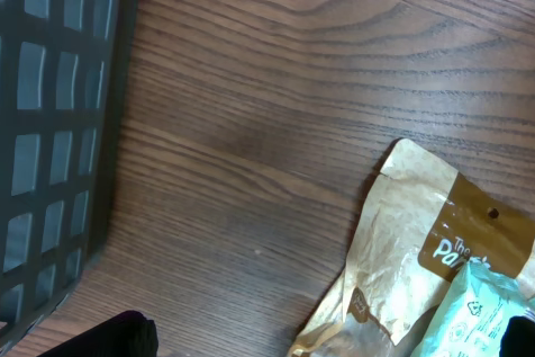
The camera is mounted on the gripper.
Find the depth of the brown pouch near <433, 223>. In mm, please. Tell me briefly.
Maybe 221 mm.

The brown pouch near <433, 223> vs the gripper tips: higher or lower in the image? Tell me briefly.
The brown pouch near <433, 223> is higher in the image.

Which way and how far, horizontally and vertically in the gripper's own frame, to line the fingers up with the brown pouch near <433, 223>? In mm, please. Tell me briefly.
Move 67 mm to the right and 36 mm down.

